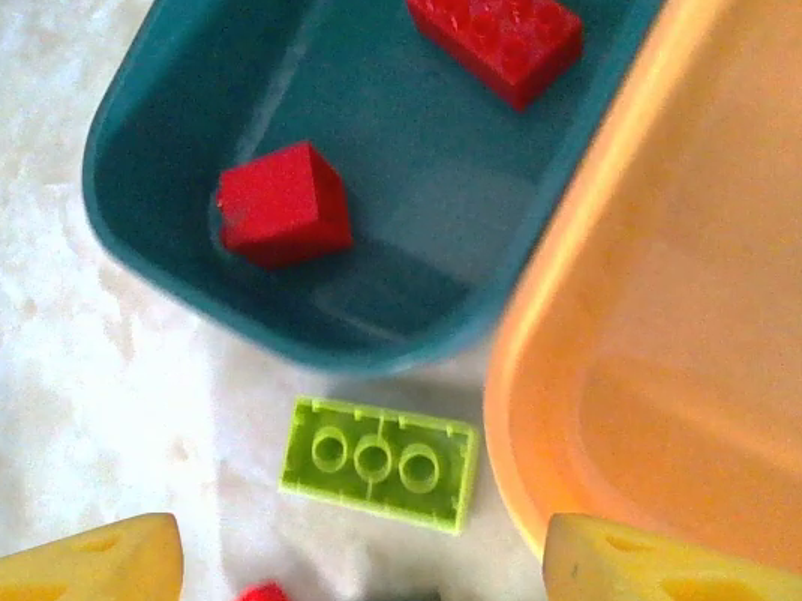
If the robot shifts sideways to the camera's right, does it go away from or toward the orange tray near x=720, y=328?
Toward.

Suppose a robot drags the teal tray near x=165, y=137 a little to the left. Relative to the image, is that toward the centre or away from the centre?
Away from the centre.

